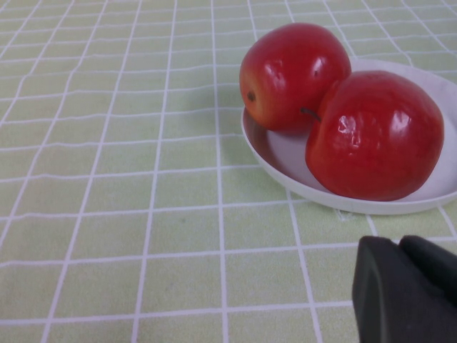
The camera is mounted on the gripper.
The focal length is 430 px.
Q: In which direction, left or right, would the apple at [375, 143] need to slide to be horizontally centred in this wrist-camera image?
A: Left.
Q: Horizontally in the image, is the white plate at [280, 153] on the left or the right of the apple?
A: Left.
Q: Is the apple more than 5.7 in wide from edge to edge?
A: No.
